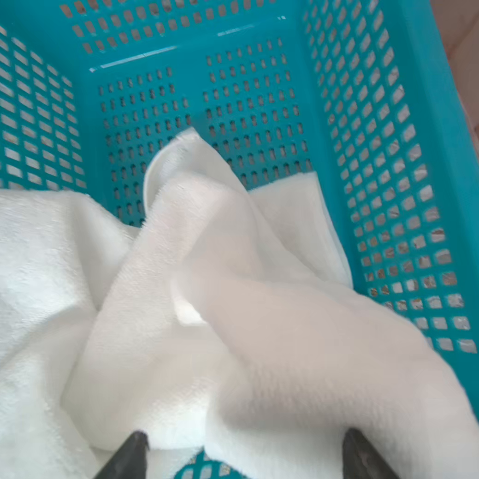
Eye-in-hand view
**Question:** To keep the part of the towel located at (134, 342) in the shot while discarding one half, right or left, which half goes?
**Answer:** right

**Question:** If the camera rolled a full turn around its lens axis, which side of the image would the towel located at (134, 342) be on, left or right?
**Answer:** left

